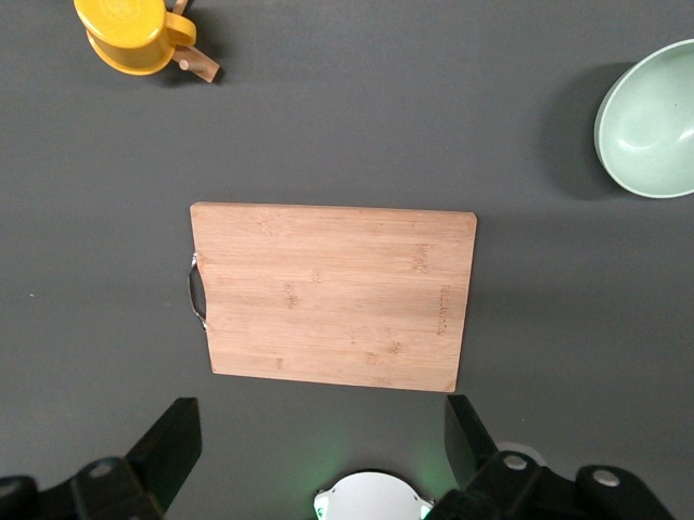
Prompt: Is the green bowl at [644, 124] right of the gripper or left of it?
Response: right

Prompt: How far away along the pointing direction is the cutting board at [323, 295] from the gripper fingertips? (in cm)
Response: 35.2

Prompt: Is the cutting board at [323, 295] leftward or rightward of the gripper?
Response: left

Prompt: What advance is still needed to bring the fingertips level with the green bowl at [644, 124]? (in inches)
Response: 10.3

